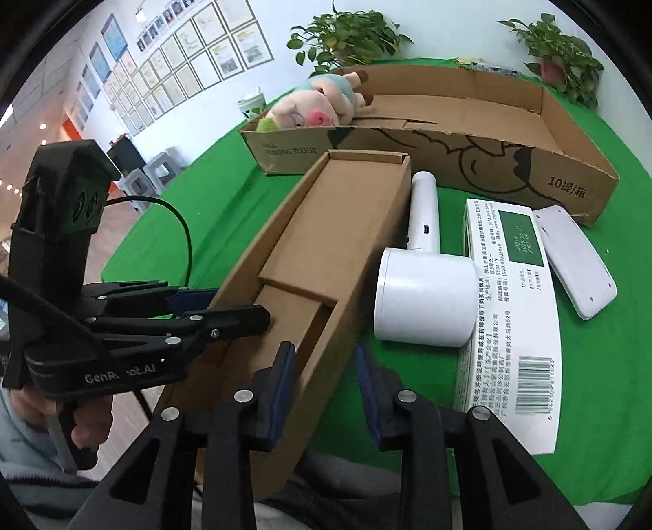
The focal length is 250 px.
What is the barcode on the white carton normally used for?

Scanning to identify the product

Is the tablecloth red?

No, the tablecloth is green.

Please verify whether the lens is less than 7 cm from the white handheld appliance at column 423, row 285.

nope

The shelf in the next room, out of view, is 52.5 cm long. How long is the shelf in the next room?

52.5 cm

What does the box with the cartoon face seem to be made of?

It seems to be made of brown cardboard.

